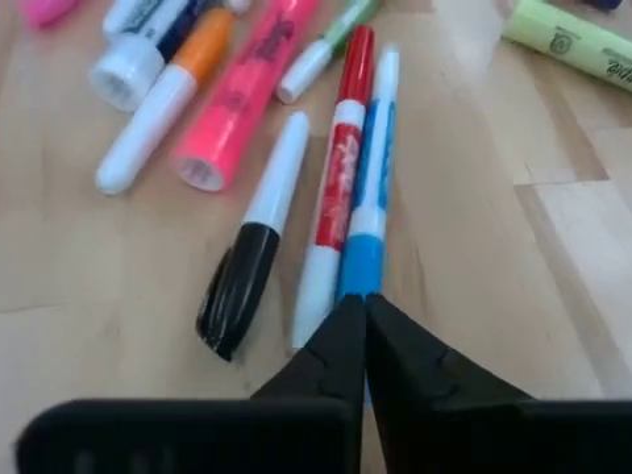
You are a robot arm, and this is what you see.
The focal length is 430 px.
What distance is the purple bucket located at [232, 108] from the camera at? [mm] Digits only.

not in view

Need depth of the spot at [337, 67] from the camera. [mm] Digits only.

173

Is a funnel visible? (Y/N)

N

Find a red marker. Give the pixel, then the depth in mm.

[344, 186], 133mm

Hey, which is nearer the camera, the spot at [533, 161] or the spot at [385, 311]?

spot at [385, 311]

Measure how far the spot at [128, 145] and the blue-and-white marker located at [366, 224] are from each other. [mm] Digits only.

78

